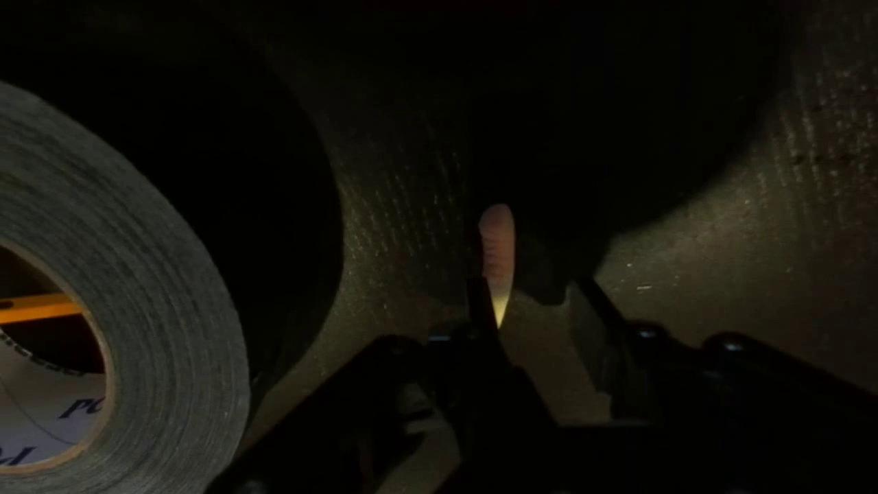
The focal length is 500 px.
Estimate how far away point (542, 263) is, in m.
0.181
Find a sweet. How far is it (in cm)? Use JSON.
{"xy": [499, 258], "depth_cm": 17.3}
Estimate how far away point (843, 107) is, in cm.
16.3
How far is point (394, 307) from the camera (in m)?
0.187
